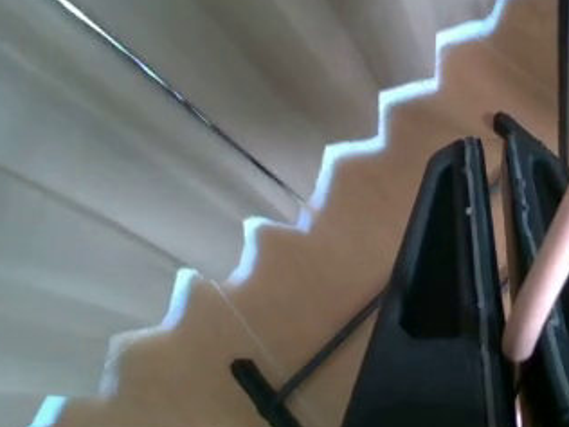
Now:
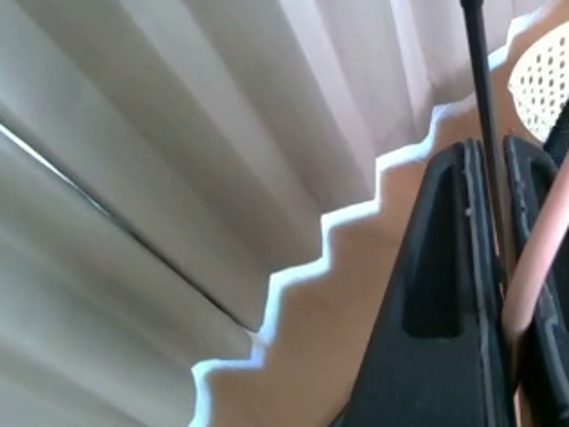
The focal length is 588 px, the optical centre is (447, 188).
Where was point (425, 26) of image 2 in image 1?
out of view
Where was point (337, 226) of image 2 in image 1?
[394, 103]
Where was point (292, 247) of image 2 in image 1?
[347, 123]
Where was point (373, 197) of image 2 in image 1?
[432, 74]
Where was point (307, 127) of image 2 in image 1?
[368, 0]
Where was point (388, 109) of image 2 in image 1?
out of view
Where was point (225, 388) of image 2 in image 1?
[273, 244]
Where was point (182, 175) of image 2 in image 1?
[236, 45]
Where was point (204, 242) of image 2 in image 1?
[257, 113]
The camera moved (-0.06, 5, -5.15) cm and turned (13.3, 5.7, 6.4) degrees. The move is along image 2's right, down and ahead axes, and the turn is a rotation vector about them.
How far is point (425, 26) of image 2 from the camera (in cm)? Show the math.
Same point in image 1: out of view, so can't triangulate
Depth by eye ≈ 120.9 cm
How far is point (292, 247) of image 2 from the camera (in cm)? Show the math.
Same point in image 1: (347, 123)
Lens distortion: small
Without the rotation = (347, 123) rotated by (-13.3, -5.7, -6.4) degrees = (286, 275)
Shift in y = 275 - 247 = 28 px
Pixels from centre = 275 - 188 = 87 px
Depth = (focal length · move down - pixels from centre · move ahead) / shift = (588 · 5 - 87 · (-5.15)) / 28 = (2940 - (-448.05)) / 28 = 3388.05 / 28 = 121.0 cm
